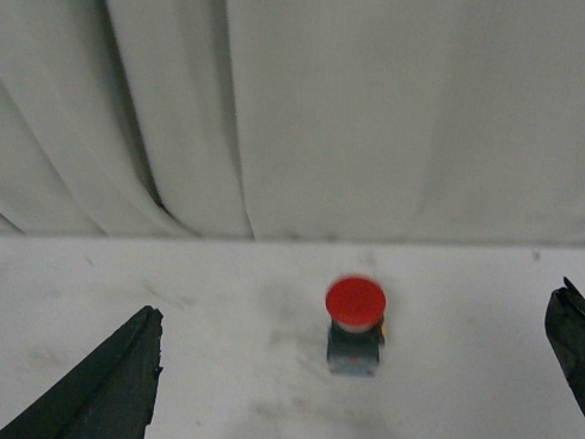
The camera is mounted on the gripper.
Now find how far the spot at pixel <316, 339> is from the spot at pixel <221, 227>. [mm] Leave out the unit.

128

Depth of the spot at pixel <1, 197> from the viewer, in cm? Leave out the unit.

40.0

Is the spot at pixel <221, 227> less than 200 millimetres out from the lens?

Nope.

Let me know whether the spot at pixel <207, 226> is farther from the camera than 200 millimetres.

Yep.

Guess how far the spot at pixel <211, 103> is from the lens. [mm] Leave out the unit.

303

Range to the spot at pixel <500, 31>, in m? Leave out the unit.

0.250

